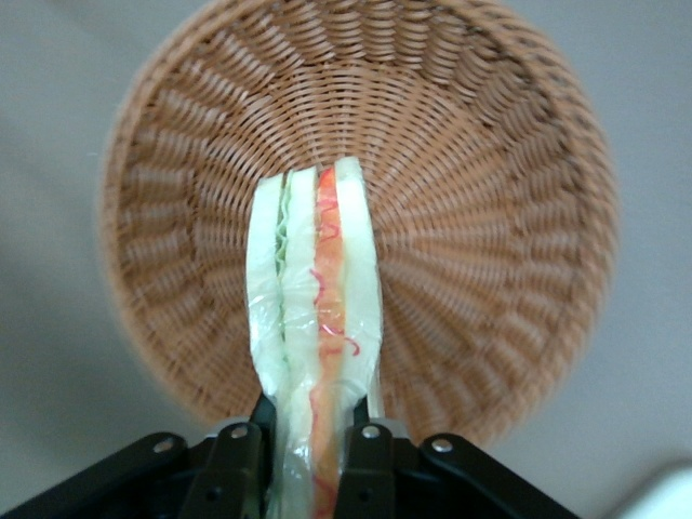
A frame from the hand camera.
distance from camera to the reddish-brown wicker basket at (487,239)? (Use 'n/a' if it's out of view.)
10.6 inches

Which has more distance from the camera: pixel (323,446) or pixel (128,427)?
pixel (128,427)

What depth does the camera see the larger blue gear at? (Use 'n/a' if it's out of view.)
n/a

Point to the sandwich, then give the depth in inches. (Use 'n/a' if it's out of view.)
(315,314), 5.6 inches

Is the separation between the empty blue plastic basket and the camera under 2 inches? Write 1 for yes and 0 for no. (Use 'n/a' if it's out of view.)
n/a

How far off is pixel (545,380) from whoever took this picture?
9.4 inches

